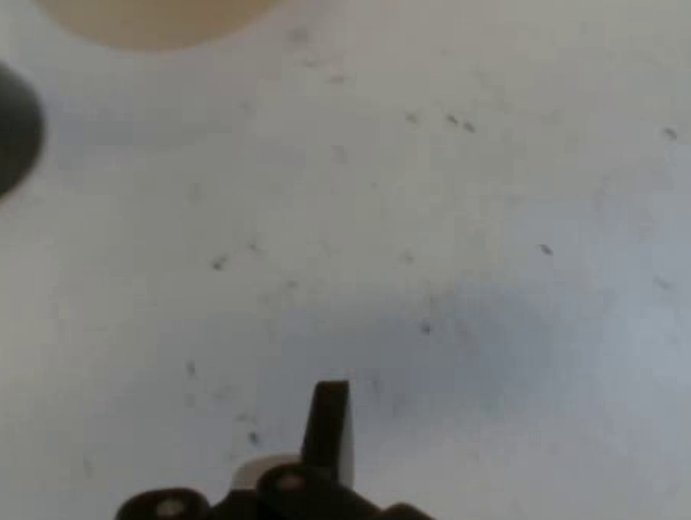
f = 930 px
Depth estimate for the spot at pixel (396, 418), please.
33.8 cm
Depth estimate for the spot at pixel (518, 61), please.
36.3 cm
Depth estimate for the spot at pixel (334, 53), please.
38.3 cm
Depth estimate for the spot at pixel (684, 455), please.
31.2 cm
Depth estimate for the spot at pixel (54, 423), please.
36.8 cm
